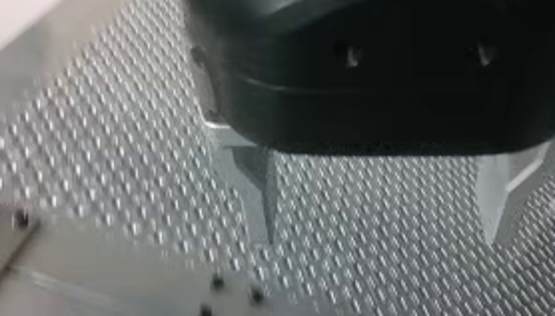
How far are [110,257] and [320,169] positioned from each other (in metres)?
0.233

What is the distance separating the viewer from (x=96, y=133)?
54.1cm

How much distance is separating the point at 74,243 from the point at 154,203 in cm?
7.4

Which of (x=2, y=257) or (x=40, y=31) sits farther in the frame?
(x=40, y=31)

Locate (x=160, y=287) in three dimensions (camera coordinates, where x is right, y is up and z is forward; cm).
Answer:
(-8.2, -9.1, 43.0)

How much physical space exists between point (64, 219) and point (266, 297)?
15.7 cm

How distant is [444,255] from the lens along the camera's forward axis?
1.795 ft

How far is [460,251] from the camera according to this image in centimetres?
55.9

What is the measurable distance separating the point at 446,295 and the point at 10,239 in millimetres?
339

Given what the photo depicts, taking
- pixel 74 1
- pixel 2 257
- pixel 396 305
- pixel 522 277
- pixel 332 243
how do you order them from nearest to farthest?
pixel 2 257, pixel 396 305, pixel 332 243, pixel 522 277, pixel 74 1

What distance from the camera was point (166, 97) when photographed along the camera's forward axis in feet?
2.011

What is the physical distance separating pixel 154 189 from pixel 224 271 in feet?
0.320

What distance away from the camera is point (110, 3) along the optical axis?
2.363 ft

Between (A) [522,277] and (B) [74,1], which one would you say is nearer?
(A) [522,277]

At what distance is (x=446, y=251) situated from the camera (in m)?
0.553

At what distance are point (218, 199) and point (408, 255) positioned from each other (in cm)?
17.5

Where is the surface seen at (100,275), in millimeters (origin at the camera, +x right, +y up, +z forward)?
(-121, -81, 425)

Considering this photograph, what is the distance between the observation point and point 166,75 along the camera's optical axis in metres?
0.644

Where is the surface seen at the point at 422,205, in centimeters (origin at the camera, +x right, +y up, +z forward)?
(14.5, -4.7, 59.9)

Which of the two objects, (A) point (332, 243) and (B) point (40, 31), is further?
(B) point (40, 31)

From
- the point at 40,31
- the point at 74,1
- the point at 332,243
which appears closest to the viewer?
the point at 332,243

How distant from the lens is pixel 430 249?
54.8cm

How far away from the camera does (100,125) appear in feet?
1.807
